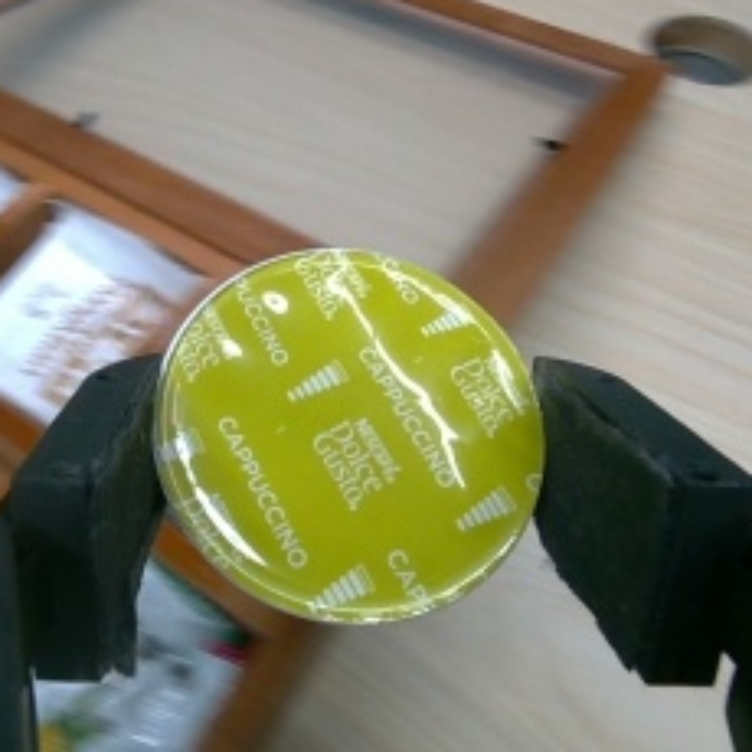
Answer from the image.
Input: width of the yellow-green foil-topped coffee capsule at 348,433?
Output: Around 4.8 centimetres.
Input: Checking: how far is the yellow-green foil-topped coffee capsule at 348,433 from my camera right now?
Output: Around 8.8 centimetres.
